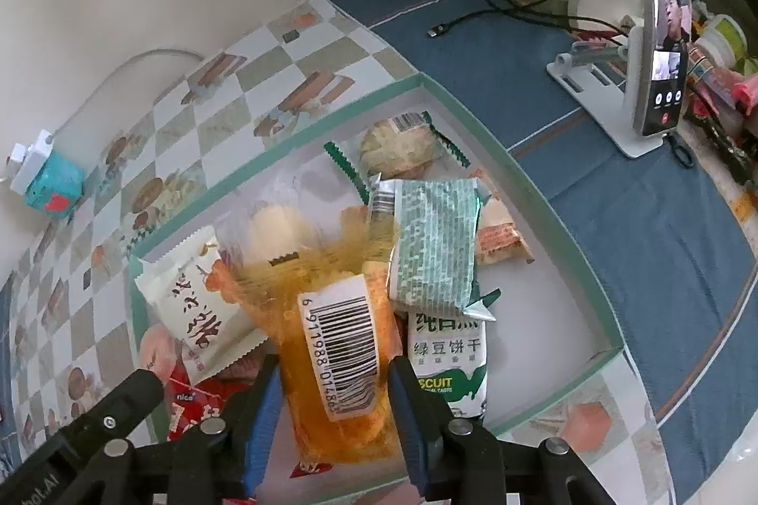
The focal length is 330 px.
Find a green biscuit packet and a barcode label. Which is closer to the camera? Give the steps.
Green biscuit packet: pixel (434, 241), depth ≈ 13.9 cm
Barcode label: pixel (343, 355), depth ≈ 11.8 cm
Depths: 11.8 < 13.9
Answer: barcode label
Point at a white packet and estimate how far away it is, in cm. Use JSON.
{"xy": [197, 312], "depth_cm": 17.9}
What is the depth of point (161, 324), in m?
0.211
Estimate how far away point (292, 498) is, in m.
0.179
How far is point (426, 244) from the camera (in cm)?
14.0
